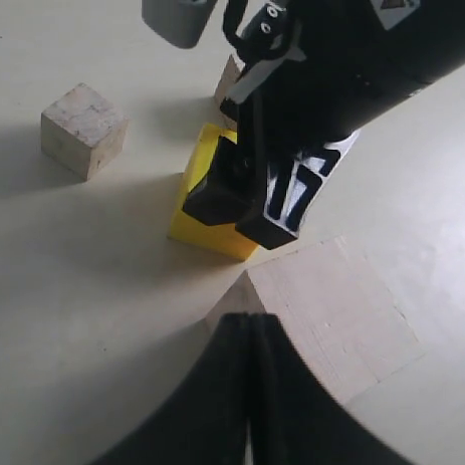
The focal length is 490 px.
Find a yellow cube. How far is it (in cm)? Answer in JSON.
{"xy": [223, 240], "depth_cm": 33.4}
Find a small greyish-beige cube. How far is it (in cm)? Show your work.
Location: (84, 128)
Endpoints: (54, 159), (111, 102)
Size in the image = √((111 - 54)² + (159 - 102)²) = 81 px
True size ≈ 5.5 cm
Distance from the camera = focal length × true size / size in the image = 490 × 5.5 / 81 = 33.3 cm
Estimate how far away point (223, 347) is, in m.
0.096
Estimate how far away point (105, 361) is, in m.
0.289
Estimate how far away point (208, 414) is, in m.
0.074
